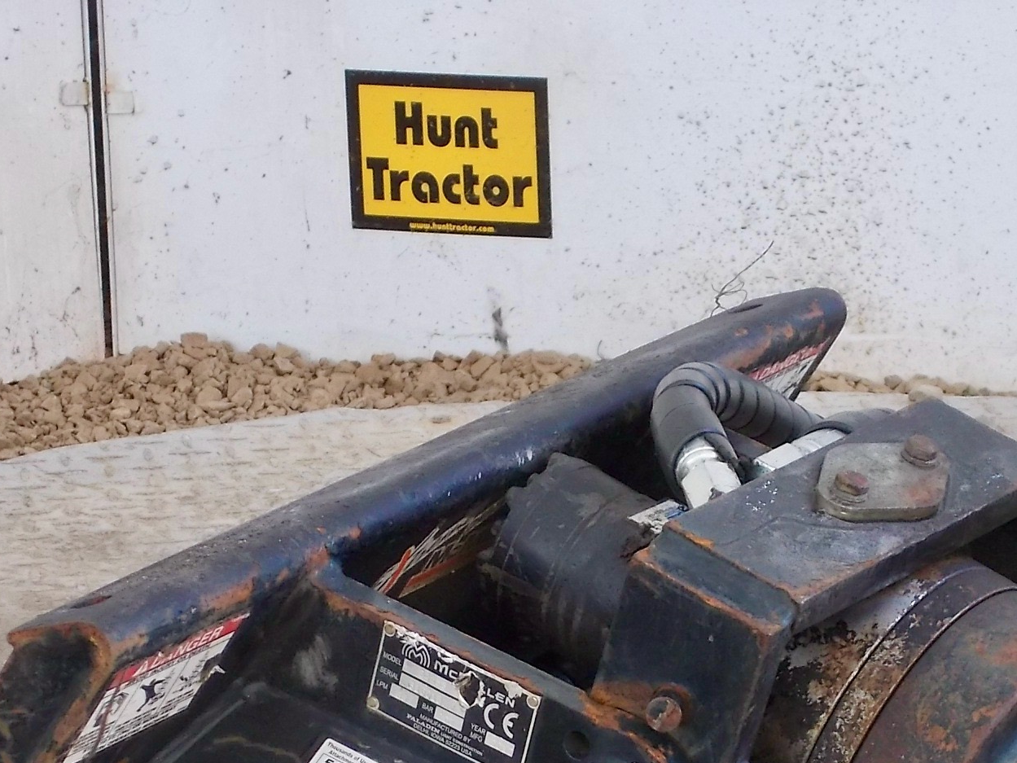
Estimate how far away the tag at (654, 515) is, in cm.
254.7
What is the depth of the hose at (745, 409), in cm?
262.2
